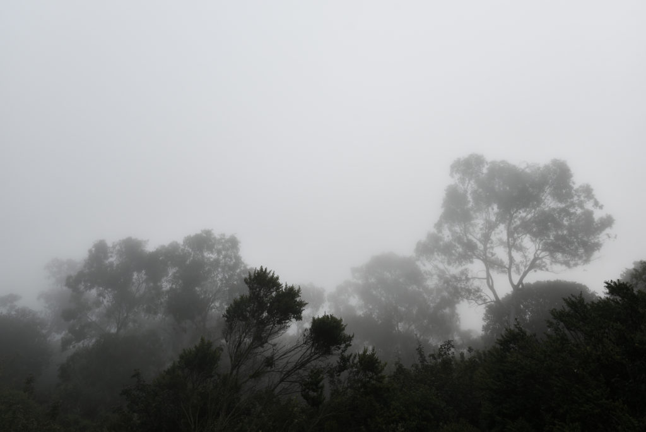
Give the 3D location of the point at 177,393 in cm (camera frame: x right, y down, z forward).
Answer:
(-727, 887, 1502)

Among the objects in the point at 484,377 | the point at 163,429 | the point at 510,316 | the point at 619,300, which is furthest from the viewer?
the point at 510,316

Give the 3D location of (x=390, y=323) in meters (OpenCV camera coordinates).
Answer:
(9.71, 15.55, 43.47)

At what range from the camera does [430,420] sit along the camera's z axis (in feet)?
38.8

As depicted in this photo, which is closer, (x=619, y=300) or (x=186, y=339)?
(x=619, y=300)

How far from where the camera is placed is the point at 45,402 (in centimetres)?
2462

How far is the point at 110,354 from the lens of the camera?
30906mm

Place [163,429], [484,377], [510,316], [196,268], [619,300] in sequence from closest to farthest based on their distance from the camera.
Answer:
1. [619,300]
2. [484,377]
3. [163,429]
4. [510,316]
5. [196,268]

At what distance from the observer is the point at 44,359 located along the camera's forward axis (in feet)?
115

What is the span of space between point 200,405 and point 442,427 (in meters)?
10.3

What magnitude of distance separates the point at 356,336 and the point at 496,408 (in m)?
36.3

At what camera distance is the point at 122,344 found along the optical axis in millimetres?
31984

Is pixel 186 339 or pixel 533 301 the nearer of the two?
pixel 533 301

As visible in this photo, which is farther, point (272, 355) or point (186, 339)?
point (186, 339)

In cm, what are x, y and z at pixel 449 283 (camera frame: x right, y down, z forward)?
(1352, 725, 3212)

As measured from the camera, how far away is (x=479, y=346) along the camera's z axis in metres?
35.3

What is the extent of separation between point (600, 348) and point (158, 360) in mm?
38191

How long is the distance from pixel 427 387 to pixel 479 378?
2.58m

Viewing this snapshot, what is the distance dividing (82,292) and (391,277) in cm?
4255

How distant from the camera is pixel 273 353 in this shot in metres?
14.3

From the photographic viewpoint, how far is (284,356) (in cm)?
1383

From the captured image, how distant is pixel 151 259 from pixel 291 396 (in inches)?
1212

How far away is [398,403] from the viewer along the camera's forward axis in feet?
40.0
